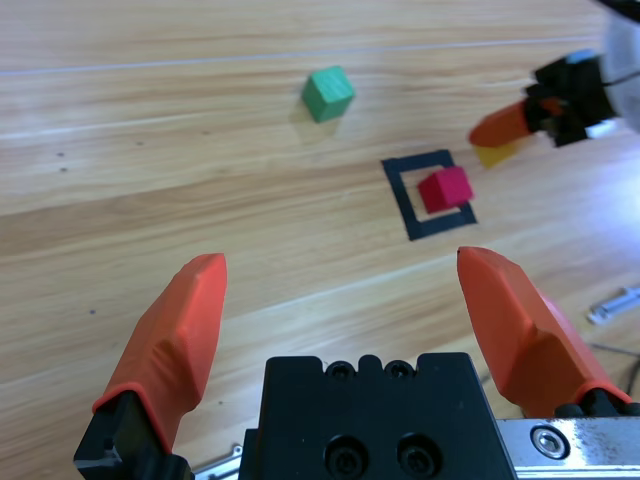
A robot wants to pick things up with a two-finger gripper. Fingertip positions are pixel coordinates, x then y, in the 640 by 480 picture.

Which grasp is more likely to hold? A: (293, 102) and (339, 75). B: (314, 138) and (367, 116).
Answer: A

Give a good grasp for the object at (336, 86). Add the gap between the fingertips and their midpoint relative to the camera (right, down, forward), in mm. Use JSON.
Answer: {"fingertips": [[301, 72], [352, 127]], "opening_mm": 87, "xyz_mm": [9, -166, 455]}

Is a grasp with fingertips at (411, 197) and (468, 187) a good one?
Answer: Yes

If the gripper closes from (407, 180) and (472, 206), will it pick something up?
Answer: Yes

